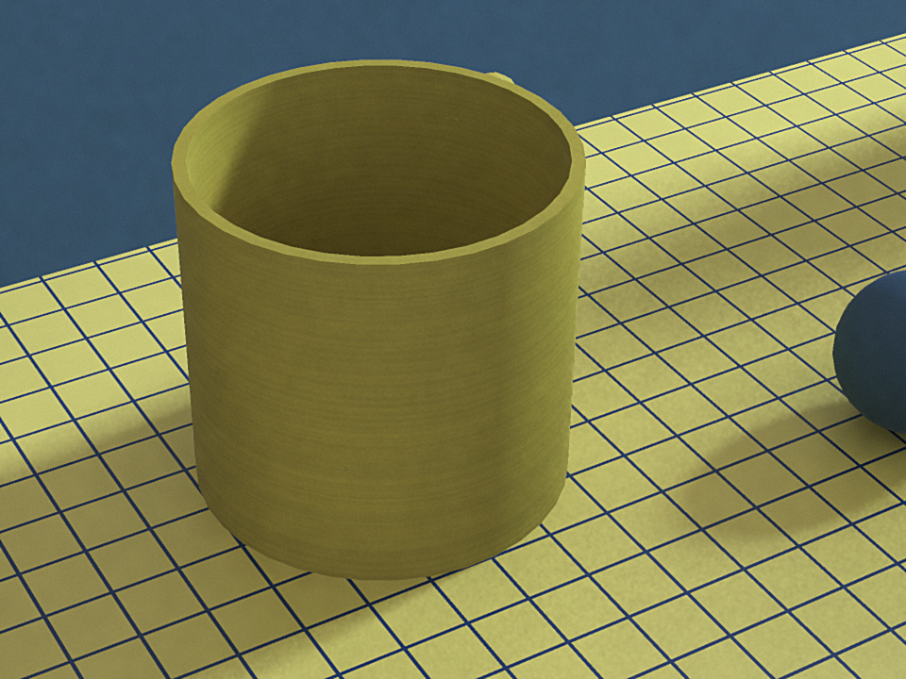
- Check whether the distance from the camera to pixel (164, 218) is below 0.6 m. Yes or no?
- No
- Judging by depth only, is the mug @ (379, 355) nearer to the viewer than pixel (863, 274)? Yes or no?
- Yes
- Please report the distance between the lens and pixel (558, 121). Give it in m.
- 0.425 m
- Not the pixel distance, the real one: how far is the mug @ (379, 355) from pixel (246, 207), in m?
- 0.077 m
- Is pixel (41, 343) further away from the camera than pixel (454, 409)? Yes or no?
- Yes
- What's the camera's distance to pixel (403, 69), in m?
- 0.446 m
- How far is pixel (246, 207) from me, looking through this camera, in m?
- 0.450 m
